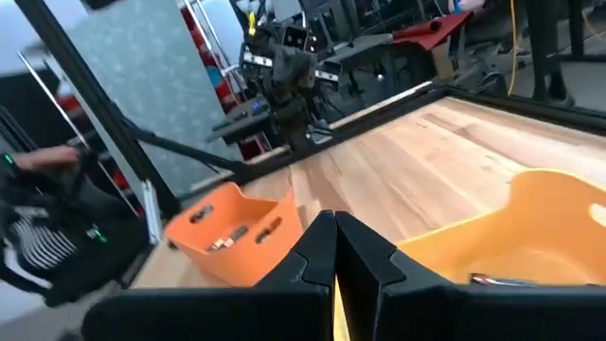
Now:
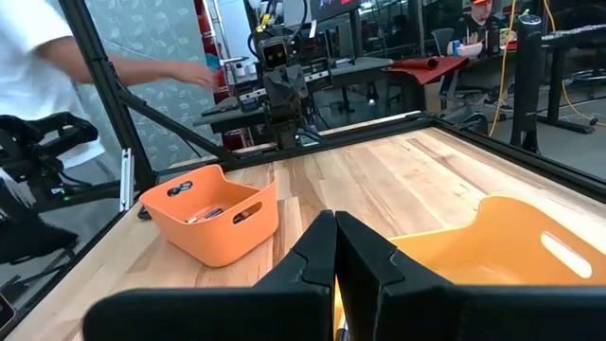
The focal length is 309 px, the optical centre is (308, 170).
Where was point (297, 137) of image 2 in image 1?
[308, 136]
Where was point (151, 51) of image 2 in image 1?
[154, 77]
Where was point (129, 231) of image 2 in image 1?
[164, 262]
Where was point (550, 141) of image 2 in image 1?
[580, 81]
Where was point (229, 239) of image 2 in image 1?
[255, 260]
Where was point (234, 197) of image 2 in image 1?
[255, 212]
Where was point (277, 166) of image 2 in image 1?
[294, 169]
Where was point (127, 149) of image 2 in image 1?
[146, 181]
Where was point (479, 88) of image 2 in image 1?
[490, 40]
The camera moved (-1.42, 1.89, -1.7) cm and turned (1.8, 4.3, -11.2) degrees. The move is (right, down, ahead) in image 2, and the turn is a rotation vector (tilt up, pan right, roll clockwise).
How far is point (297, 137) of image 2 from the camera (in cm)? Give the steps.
Same point in image 1: (308, 136)
Lens distortion: small
With the camera's turn undone = (308, 136) rotated by (-1.8, -4.3, 11.2) degrees = (291, 144)
Parallax in y = 144 - 137 = 7 px, too small to triangulate
Depth by eye ≈ 78.0 cm
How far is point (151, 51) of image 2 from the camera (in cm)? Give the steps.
Same point in image 1: (154, 77)
Lens distortion: small
With the camera's turn undone = (154, 77) rotated by (-1.8, -4.3, 11.2) degrees = (147, 53)
Parallax in x = 147 - 151 = -4 px, too small to triangulate
Depth by eye ≈ 210.2 cm
